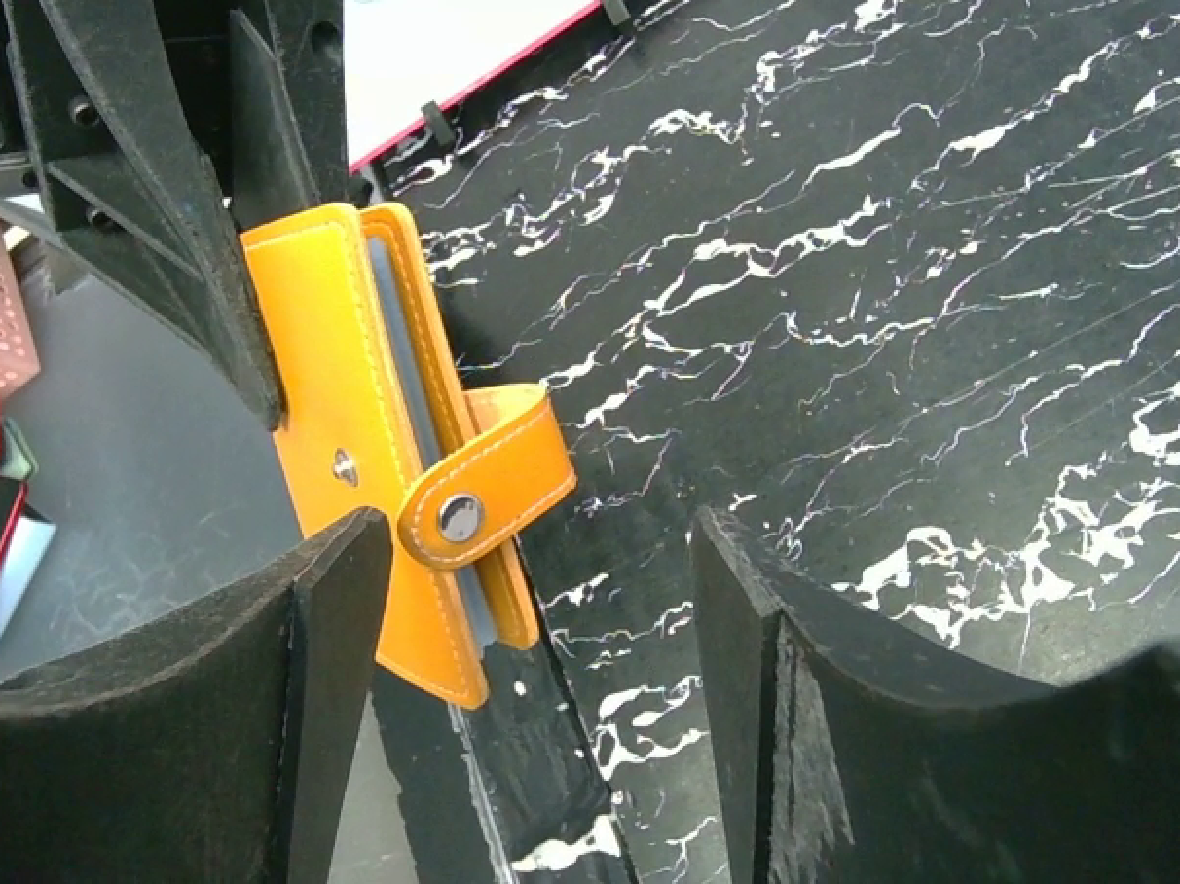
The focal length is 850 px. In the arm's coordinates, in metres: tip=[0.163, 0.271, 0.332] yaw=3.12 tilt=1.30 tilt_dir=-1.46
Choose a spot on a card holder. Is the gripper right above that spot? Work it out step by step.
Card holder: at (460, 499)
Spot straight below the gripper: (823, 688)
Gap right in the image ≈ -0.018 m
Gap up in the image ≈ 0.009 m
Image right, in the arm's axes = (cos(yaw), sin(yaw)) = (cos(3.12), sin(3.12)) = (-1.000, 0.022)
Image up, in the arm's axes = (-sin(yaw), cos(yaw)) = (-0.022, -1.000)
Move = gap right · image right + gap up · image up = -0.018 · (-1.000, 0.022) + 0.009 · (-0.022, -1.000) = (0.018, -0.009) m
Target = tip + move = (0.163, 0.271) + (0.018, -0.009) = (0.181, 0.262) m
Length of the move = √(0.018² + (-0.009)²) = 0.02012 m
Lined up (within 0.02 m)? 0.02012 ≥ 0.02, so no
